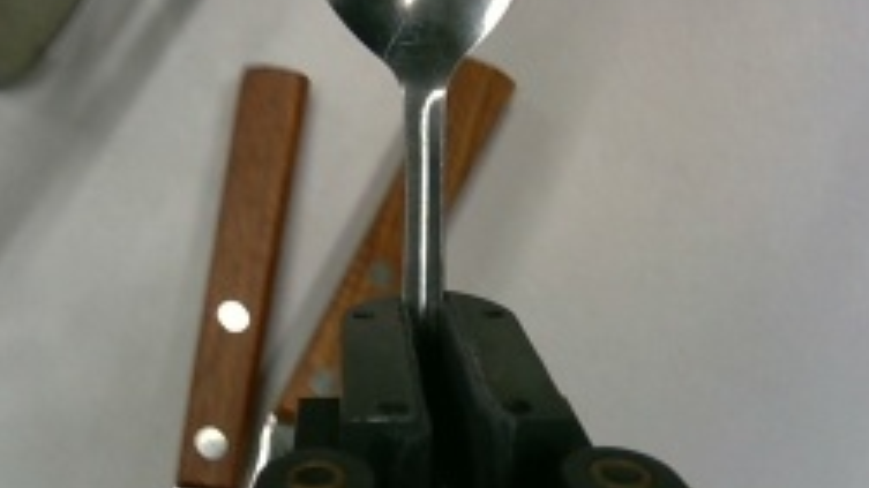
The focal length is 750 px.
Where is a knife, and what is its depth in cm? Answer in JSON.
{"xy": [216, 458], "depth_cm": 15.4}
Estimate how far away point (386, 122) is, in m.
0.187
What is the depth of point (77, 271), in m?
0.173
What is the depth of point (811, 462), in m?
0.179
